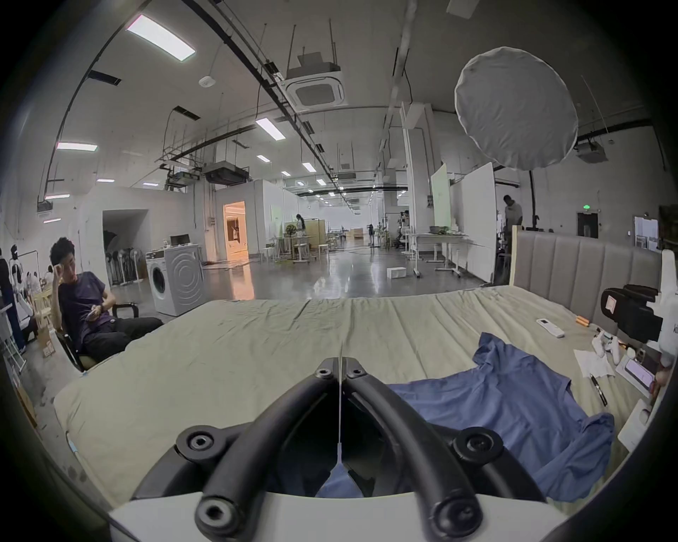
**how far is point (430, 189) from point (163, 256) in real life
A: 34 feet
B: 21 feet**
B

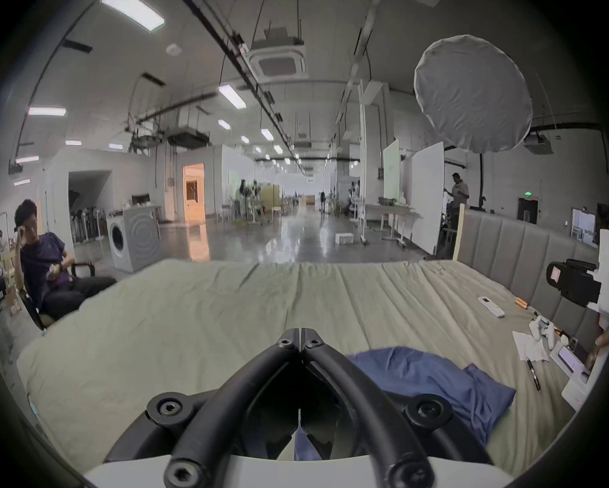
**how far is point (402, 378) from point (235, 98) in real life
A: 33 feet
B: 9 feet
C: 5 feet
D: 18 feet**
D

